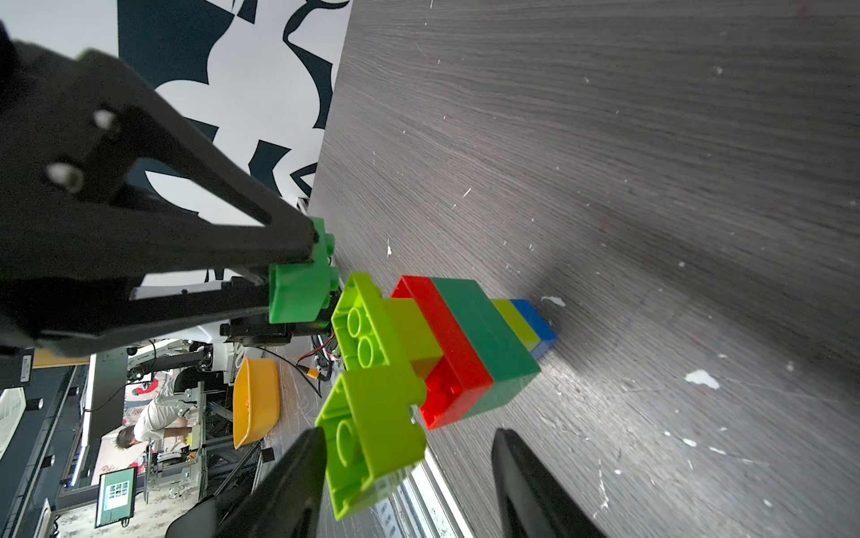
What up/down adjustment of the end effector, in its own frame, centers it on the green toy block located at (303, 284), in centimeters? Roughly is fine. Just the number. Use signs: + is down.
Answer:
-3
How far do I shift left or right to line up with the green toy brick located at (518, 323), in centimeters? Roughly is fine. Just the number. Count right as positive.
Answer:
6
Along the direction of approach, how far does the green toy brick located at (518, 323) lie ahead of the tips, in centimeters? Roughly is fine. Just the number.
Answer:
8
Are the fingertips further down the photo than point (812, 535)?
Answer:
No.
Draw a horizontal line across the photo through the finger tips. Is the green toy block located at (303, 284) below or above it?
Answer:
Above.
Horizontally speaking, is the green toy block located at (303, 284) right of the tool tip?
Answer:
No.
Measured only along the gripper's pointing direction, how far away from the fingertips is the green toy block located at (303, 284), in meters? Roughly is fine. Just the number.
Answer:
0.03
